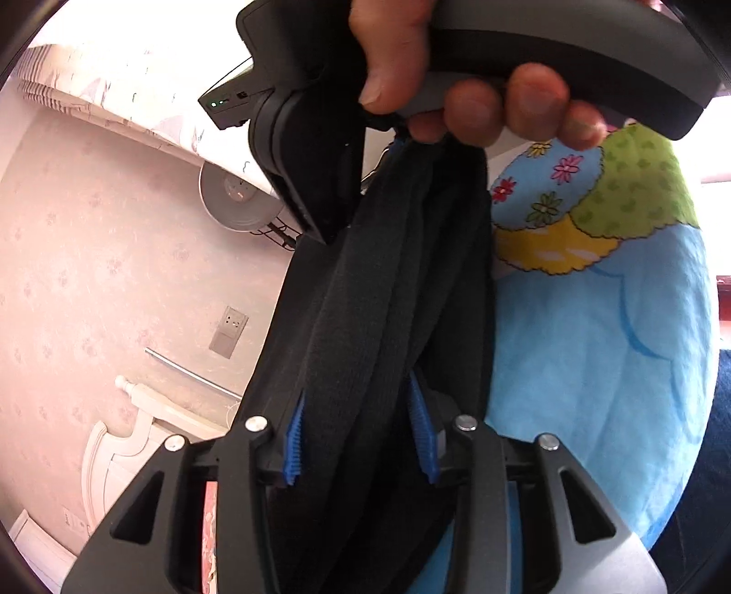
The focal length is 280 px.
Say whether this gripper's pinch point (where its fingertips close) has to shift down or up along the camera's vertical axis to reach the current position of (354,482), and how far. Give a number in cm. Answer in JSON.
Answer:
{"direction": "down", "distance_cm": 3.0}

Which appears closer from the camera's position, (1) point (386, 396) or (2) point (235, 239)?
(1) point (386, 396)

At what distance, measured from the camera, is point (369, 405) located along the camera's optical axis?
3.52 inches

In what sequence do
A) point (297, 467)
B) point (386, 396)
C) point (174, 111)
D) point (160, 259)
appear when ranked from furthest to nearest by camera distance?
point (160, 259) → point (174, 111) → point (386, 396) → point (297, 467)

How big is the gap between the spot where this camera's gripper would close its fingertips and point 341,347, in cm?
4.5

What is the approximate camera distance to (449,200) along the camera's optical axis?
0.124 metres

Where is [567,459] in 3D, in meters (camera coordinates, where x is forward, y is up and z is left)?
(0.054, -0.043, -0.056)

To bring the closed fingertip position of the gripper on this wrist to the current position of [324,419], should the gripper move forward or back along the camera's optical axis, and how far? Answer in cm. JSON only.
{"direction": "back", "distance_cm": 4.5}

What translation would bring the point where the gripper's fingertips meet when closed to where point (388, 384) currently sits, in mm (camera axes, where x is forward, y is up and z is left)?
(-39, 7, -8)

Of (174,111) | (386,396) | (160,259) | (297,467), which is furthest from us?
(160,259)

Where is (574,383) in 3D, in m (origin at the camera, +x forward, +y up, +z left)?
(0.075, -0.028, -0.072)

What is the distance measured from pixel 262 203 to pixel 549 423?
2.730ft

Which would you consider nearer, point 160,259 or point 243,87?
point 243,87

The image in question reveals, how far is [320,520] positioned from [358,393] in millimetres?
55

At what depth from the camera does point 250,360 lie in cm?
95.5

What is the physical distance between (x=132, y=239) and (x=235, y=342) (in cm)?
57.8

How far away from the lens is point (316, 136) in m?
0.095

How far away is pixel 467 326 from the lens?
0.112m

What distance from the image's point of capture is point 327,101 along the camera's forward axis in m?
0.085

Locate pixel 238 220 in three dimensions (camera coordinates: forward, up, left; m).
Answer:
(0.721, 0.229, 0.355)

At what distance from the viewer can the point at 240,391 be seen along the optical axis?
940 mm

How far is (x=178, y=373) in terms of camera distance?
86.1 cm

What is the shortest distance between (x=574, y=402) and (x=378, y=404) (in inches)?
2.70

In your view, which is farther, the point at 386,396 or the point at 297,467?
the point at 386,396

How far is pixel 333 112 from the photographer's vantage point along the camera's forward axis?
3.62 inches

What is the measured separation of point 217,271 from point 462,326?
3.229ft

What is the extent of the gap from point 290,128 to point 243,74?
3.6 cm
